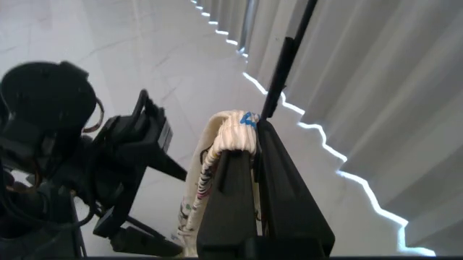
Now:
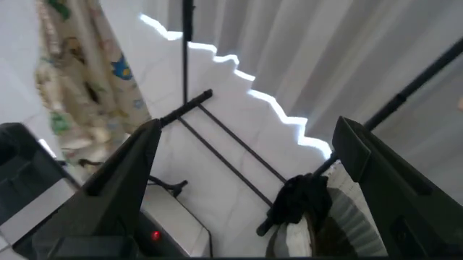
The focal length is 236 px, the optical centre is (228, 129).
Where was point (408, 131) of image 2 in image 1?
out of view
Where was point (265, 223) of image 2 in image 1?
out of view
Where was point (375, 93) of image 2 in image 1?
out of view
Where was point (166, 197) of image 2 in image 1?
out of view
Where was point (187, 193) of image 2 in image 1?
out of view
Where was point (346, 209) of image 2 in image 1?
out of view
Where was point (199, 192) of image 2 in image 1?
out of view
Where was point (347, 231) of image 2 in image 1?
out of view
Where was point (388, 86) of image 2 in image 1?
out of view
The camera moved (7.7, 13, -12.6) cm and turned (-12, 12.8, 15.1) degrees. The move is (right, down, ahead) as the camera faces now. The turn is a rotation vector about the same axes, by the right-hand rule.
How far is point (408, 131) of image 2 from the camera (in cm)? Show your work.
In image 1: out of view, so can't triangulate
Depth: about 97.9 cm
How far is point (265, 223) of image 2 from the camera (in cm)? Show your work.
In image 1: out of view, so can't triangulate
Depth: about 100.3 cm
